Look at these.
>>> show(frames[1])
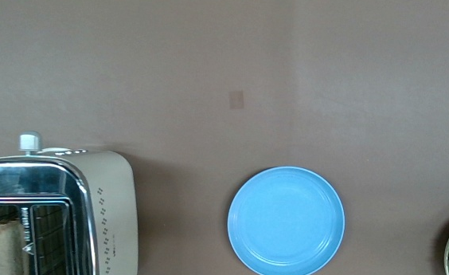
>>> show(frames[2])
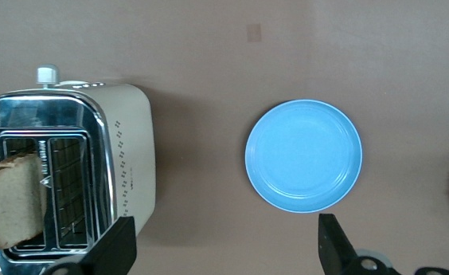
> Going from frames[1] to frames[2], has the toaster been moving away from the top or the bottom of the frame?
The bottom
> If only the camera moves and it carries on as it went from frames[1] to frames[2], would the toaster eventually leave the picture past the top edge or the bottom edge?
The top edge
